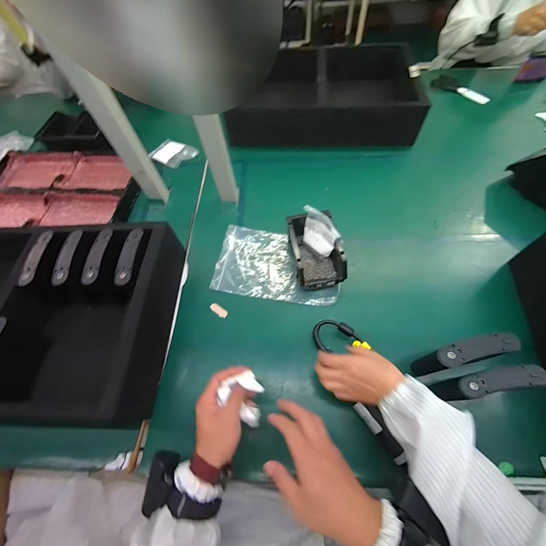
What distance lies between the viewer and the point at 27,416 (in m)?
0.39

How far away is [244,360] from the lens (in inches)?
20.79

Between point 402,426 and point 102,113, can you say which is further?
point 102,113

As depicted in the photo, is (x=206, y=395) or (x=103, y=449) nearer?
(x=206, y=395)

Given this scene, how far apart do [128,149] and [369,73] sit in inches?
28.87

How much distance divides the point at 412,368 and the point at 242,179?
0.65 m

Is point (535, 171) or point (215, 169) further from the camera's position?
point (535, 171)

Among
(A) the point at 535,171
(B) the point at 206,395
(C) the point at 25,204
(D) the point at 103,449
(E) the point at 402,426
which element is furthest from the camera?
(C) the point at 25,204

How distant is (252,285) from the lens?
1.936 feet

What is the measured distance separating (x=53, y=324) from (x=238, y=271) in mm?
388

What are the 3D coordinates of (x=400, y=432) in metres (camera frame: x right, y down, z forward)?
(0.162, 0.202, 0.331)

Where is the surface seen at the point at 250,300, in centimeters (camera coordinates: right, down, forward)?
(-5.0, 6.1, 57.7)

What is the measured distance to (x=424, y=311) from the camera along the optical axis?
57.7 cm

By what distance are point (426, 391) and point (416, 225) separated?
0.46 metres

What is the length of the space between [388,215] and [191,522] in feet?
2.34

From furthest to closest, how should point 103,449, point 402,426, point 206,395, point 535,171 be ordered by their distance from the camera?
point 535,171
point 103,449
point 206,395
point 402,426

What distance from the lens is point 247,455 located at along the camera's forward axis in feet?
1.43

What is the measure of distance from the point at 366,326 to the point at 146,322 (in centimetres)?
43.0

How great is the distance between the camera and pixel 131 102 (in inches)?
40.37

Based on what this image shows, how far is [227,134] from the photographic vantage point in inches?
31.58

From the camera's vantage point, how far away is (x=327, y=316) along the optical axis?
55.2 centimetres

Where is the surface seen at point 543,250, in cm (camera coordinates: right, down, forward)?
(52.9, -4.5, 50.9)

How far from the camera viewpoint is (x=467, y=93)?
0.93 m
